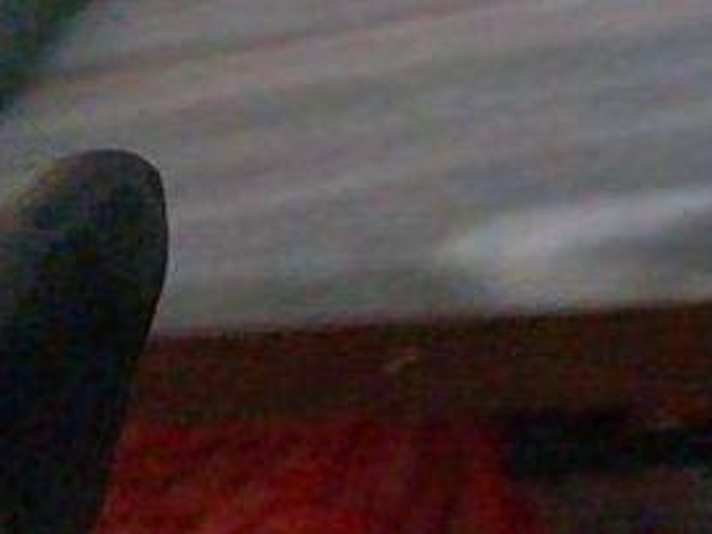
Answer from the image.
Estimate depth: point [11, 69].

258 millimeters

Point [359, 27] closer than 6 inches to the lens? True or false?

False

